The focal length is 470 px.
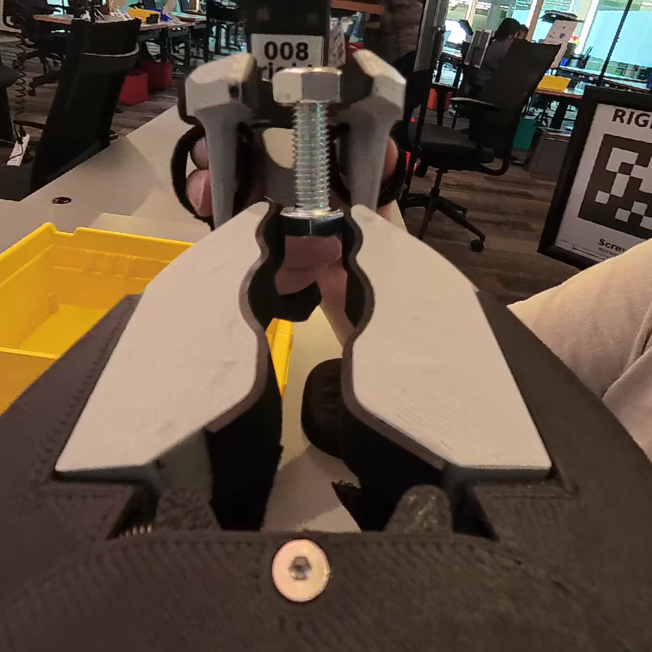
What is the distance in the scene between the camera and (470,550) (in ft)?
0.189

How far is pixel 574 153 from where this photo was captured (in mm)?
775

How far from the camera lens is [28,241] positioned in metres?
0.482

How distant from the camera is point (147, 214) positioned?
856 millimetres

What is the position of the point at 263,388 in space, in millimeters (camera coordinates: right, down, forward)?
(-10, 8, 77)

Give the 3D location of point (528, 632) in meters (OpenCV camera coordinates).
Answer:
(0.019, 0.028, 0.052)

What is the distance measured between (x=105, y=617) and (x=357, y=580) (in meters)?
0.025

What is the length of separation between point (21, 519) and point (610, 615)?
67mm

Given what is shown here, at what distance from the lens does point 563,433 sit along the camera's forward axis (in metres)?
0.073

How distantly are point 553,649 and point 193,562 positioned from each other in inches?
1.43

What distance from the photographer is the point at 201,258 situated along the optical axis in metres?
0.102

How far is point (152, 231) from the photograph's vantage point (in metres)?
0.759

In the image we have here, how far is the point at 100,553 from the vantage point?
5.6 centimetres

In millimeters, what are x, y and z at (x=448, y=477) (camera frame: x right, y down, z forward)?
(16, 19, 68)

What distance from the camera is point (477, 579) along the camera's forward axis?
0.055m

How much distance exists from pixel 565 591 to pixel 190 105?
5.62 inches
